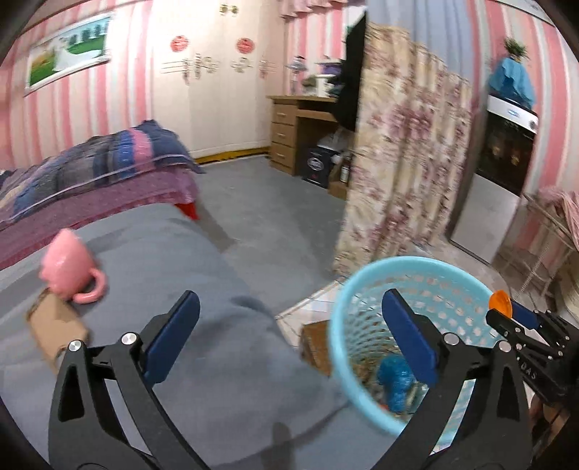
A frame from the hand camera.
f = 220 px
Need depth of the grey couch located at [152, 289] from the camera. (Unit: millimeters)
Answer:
Its depth is about 212 mm.
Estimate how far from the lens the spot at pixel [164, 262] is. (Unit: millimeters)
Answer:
Approximately 251 mm.
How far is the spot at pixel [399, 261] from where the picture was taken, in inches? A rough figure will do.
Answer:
Maybe 11 in.
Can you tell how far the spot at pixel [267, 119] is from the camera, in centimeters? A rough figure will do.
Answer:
It's roughly 252 cm from the lens.
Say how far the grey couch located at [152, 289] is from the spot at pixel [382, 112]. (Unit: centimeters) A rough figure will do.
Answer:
roughly 66 cm
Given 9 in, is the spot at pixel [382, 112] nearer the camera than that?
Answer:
No
